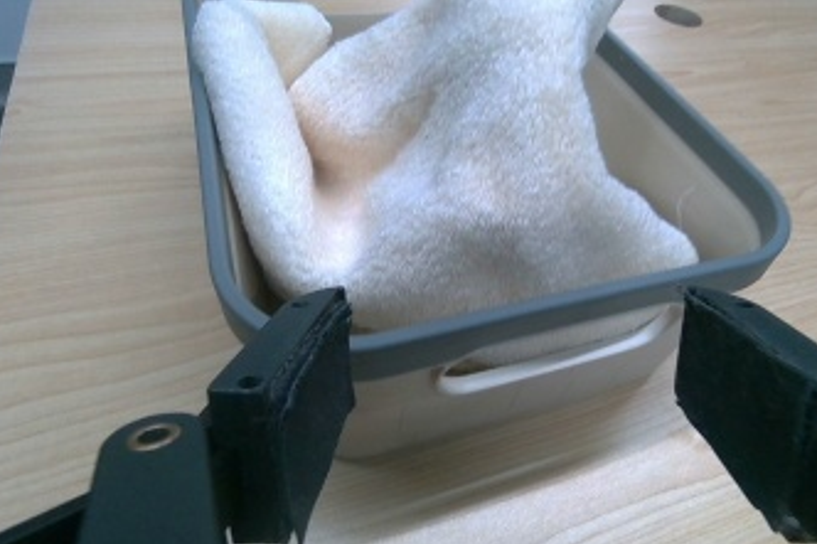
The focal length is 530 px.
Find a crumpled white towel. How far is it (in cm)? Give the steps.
Location: (456, 156)
Endpoints: (229, 179), (588, 103)
Span in the image = sqrt((588 - 229)^2 + (179 - 103)^2) = 367 px
True span: about 11.3 cm
Distance from the camera = focal length * true span / span in the image = 530 * 11.3 / 367 = 16.3 cm
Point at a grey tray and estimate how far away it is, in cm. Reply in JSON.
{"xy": [727, 183], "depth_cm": 21.1}
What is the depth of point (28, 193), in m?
0.27
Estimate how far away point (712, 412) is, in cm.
9.1
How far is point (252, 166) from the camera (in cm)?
17.0
